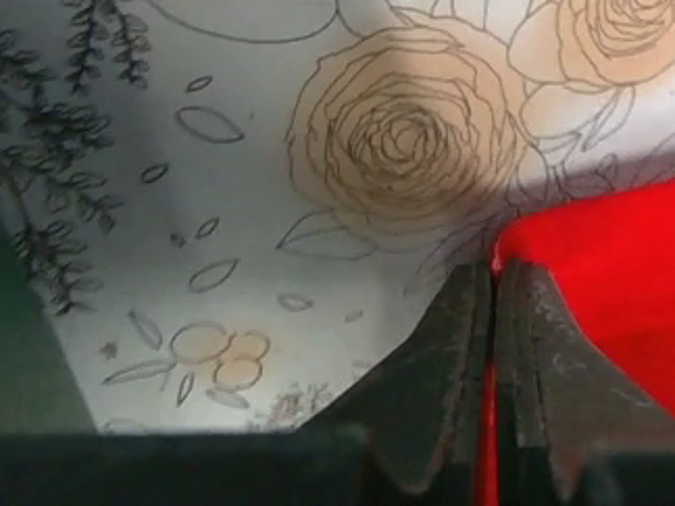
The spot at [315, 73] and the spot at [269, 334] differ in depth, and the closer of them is the spot at [315, 73].
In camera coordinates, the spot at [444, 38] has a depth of 134 millimeters.
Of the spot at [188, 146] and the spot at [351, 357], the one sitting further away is the spot at [351, 357].
